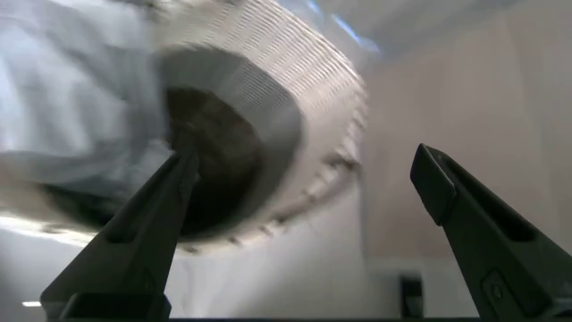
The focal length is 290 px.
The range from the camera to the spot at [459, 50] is 96 cm.
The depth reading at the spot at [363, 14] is 117 cm.
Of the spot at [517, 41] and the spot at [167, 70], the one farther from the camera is the spot at [517, 41].
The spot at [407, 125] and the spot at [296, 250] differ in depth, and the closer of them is the spot at [296, 250].
